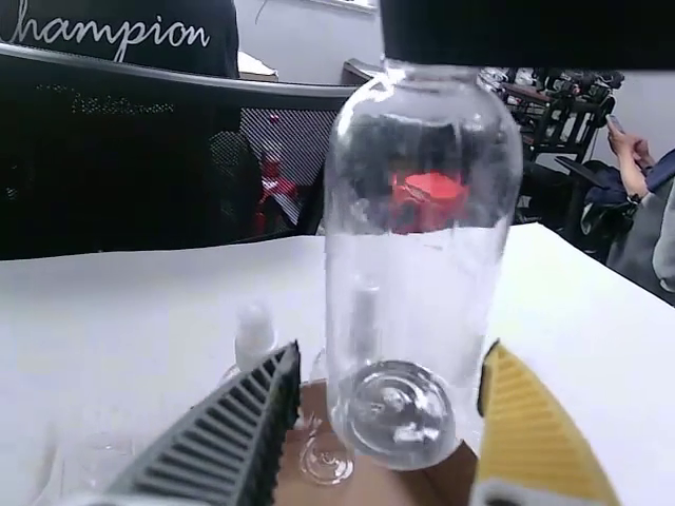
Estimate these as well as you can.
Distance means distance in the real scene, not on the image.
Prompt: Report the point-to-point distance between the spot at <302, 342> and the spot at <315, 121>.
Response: about 288mm

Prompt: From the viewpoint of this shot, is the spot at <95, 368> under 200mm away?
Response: no

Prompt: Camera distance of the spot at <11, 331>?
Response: about 381mm

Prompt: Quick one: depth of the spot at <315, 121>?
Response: about 585mm

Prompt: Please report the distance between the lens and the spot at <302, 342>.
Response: about 429mm

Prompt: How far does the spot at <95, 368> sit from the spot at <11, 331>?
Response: about 83mm

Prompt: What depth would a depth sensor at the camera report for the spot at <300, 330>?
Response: about 442mm

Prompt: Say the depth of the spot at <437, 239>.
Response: about 109mm

